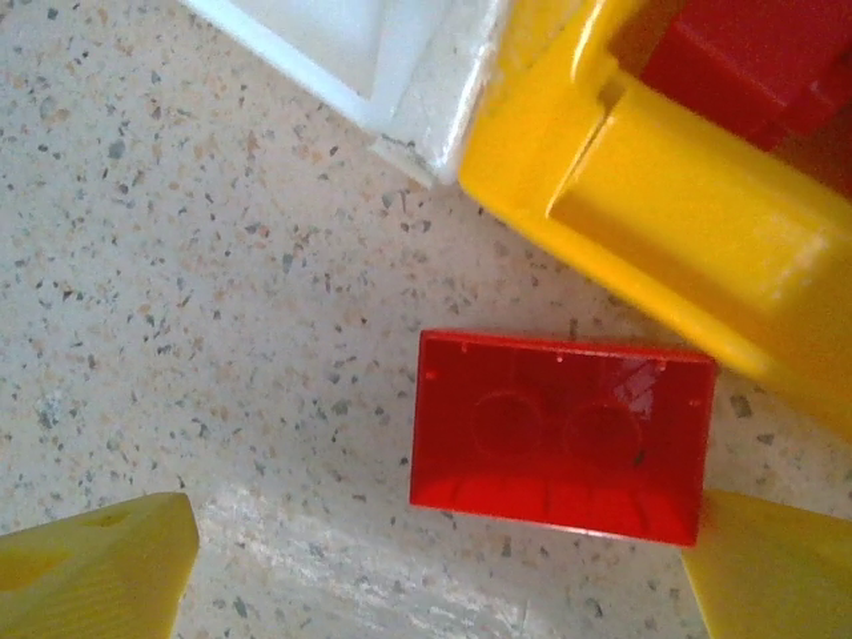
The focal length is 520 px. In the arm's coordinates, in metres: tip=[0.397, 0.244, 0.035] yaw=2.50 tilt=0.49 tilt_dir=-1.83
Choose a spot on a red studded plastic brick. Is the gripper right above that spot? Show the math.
Red studded plastic brick: pixel (557, 433)
Spot straight below the gripper: (435, 518)
Offset right in the image: about 0.022 m
Offset up in the image: about 0.016 m
Image right, in the arm's axes = (cos(yaw), sin(yaw)) = (cos(2.50), sin(2.50)) = (-0.801, 0.598)
Image up, in the arm's axes = (-sin(yaw), cos(yaw)) = (-0.598, -0.801)
Move = offset right * image right + offset up * image up = 0.022 * (-0.801, 0.598) + 0.016 * (-0.598, -0.801) = (-0.027, 0.000) m
Goal = tip + move = (0.397, 0.244) + (-0.027, 0.000) = (0.370, 0.244) m
Distance to move = sqrt((-0.027)^2 + 0.000^2) = 0.027 m
Lined up (within 0.02 m)? 0.027 >= 0.02, so no
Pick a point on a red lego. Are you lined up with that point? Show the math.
Red lego: pixel (762, 67)
Spot straight below the gripper: (435, 518)
Offset right in the image: about 0.046 m
Offset up in the image: about 0.067 m
Image right, in the arm's axes = (cos(yaw), sin(yaw)) = (cos(2.50), sin(2.50)) = (-0.801, 0.598)
Image up, in the arm's axes = (-sin(yaw), cos(yaw)) = (-0.598, -0.801)
Move = offset right * image right + offset up * image up = 0.046 * (-0.801, 0.598) + 0.067 * (-0.598, -0.801) = (-0.077, -0.026) m
Goal = tip + move = (0.397, 0.244) + (-0.077, -0.026) = (0.320, 0.218) m
Distance to move = sqrt((-0.077)^2 + (-0.026)^2) = 0.081 m
Lined up (within 0.02 m)? 0.081 >= 0.02, so no
